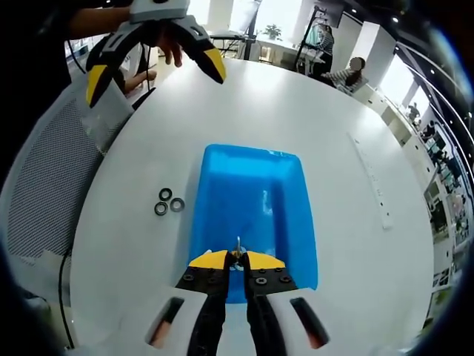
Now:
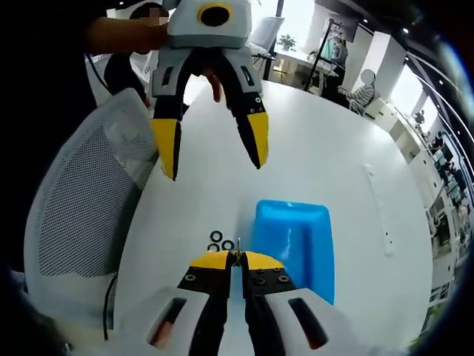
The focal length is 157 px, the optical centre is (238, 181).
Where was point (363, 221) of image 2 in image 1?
[352, 187]
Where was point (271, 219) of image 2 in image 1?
[230, 174]
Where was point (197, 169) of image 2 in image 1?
[156, 132]
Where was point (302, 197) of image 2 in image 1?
hidden
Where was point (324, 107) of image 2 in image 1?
[304, 81]
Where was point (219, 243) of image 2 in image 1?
[168, 202]
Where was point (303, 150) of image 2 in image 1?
[275, 113]
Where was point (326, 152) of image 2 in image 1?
[304, 116]
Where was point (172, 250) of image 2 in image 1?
[119, 211]
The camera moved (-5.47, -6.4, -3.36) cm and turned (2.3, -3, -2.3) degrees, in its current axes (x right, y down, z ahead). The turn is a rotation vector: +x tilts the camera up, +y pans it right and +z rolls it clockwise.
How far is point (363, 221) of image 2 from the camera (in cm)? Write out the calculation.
In image 1: (352, 187)
Lens distortion: too large to triangulate
Estimated depth ≈ 27.7 cm
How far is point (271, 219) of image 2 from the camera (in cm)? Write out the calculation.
In image 1: (230, 174)
Lens distortion: small
Without the rotation = (230, 174) rotated by (-2.3, 3, 2.3) degrees = (238, 180)
Disparity in y = 180 − 219 = -39 px
Pixels from centre = 180 − 181 = -1 px
Depth = (focal length × move down − pixels from centre × move ahead) / disparity = (157 × (-6.4) − (-1) × (-3.36)) / (-39) = (-1004.8 − 3.36) / (-39) = -1008.16 / (-39) = 25.9 cm
